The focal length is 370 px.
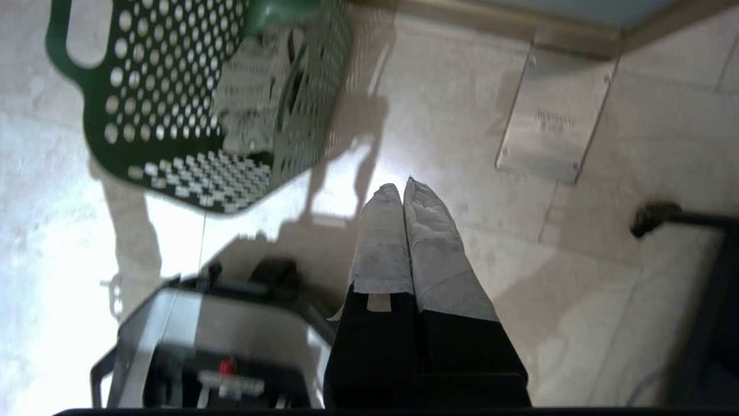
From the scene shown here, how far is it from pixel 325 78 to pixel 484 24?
30.3cm

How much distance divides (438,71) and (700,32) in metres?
0.45

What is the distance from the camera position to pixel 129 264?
910 mm

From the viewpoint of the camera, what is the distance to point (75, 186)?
89.8cm

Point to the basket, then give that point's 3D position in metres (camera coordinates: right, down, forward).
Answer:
(174, 86), at (-0.340, -0.207, 0.631)

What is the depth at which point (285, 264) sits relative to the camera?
2.541 feet

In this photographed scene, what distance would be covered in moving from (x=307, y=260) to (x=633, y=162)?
0.69 meters

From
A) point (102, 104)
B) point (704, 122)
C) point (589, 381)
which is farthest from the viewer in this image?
point (589, 381)

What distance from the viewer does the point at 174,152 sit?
649 mm

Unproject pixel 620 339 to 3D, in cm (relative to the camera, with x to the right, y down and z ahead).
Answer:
(51.0, 27.1, 73.9)

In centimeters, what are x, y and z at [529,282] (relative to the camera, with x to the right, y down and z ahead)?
(32.6, 15.7, 75.3)

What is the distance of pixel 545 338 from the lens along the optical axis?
30.16 inches

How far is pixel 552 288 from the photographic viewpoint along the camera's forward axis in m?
0.75

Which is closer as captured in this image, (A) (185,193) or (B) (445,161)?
(A) (185,193)

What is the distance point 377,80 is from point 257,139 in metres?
0.27

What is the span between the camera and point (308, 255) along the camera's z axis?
827 mm

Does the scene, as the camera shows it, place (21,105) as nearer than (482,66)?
No

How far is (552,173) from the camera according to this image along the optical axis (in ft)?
2.33
